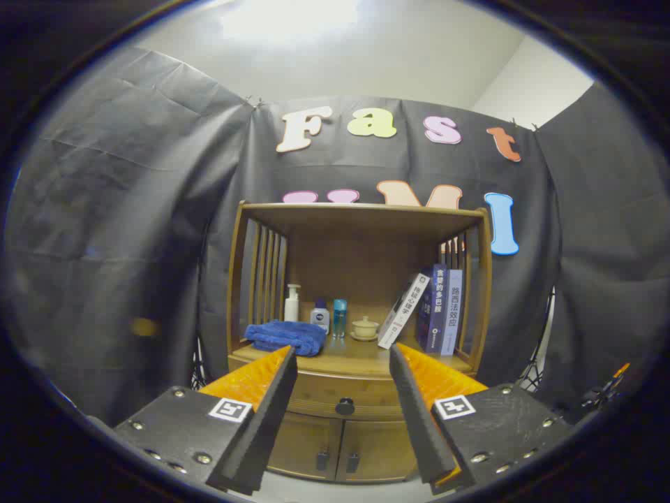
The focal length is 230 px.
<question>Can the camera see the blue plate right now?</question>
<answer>Nope.</answer>
<question>Are the camera and the white pump bottle less than 2000 millimeters apart?</question>
<answer>Yep.</answer>
<question>If I'm looking through this camera, how far away is the folded blue towel? In mm, please.</question>
<answer>Roughly 483 millimeters.</answer>
<question>Give the pixel coordinates of a small white-and-blue bottle.</question>
<answer>(321, 315)</answer>
<question>Quick one: depth of the drawer? In mm, please.</question>
<answer>Roughly 363 millimeters.</answer>
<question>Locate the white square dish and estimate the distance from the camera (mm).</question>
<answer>I'd need a view that shows the white square dish, and this one doesn't.</answer>
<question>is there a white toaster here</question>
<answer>Nope.</answer>
